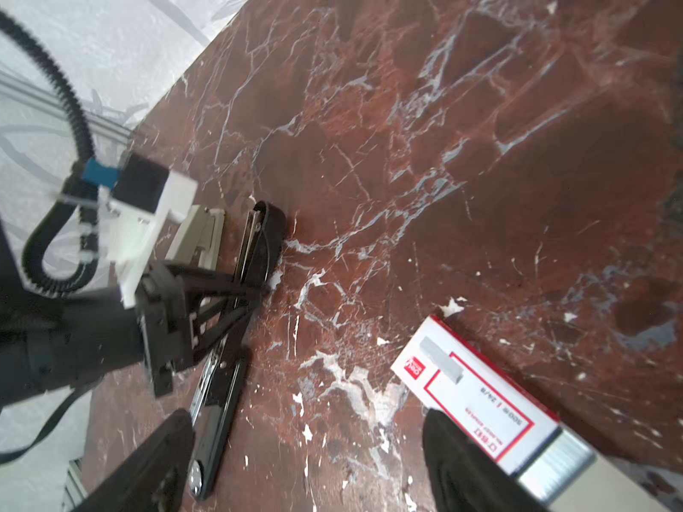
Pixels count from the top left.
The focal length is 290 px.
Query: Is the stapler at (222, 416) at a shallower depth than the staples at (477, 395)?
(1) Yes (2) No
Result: (2)
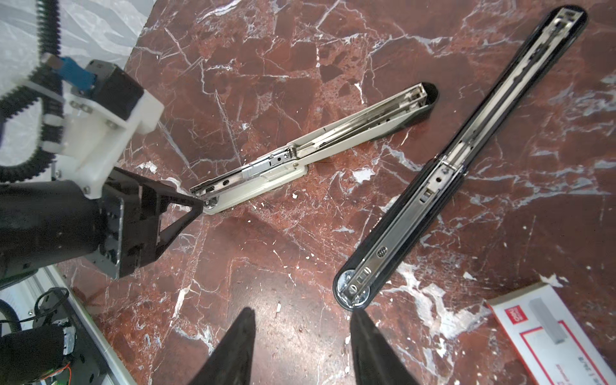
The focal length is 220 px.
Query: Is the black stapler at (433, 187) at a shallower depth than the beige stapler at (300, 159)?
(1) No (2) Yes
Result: (2)
